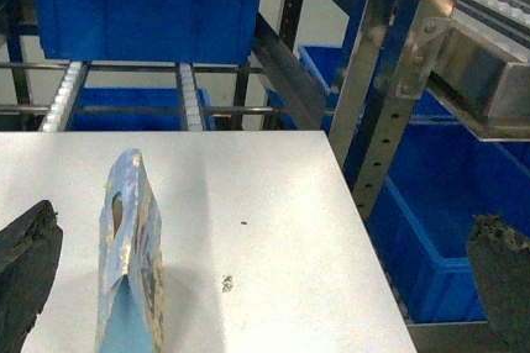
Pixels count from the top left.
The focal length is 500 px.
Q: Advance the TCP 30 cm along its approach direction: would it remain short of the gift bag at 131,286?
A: no
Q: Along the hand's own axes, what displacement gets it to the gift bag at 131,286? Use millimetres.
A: left 70, down 190 and forward 139
